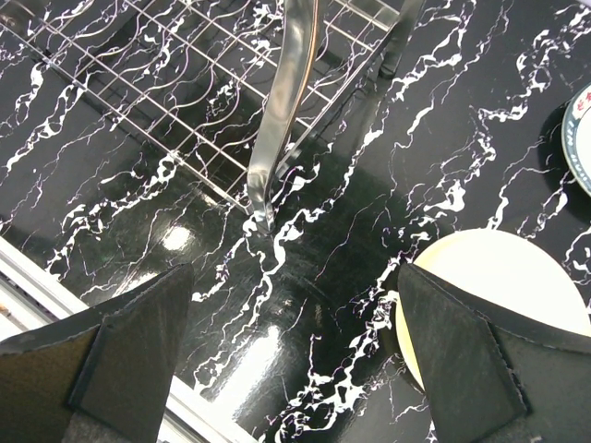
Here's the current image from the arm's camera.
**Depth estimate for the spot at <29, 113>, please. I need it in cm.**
about 45.2 centimeters

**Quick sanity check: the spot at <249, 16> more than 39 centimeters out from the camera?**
yes

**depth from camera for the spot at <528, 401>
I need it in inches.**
about 2.6 inches

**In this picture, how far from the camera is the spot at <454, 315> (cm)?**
about 9.6 centimeters

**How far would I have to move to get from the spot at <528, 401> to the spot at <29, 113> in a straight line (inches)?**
about 22.5 inches

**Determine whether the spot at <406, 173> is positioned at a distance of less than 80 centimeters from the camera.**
yes

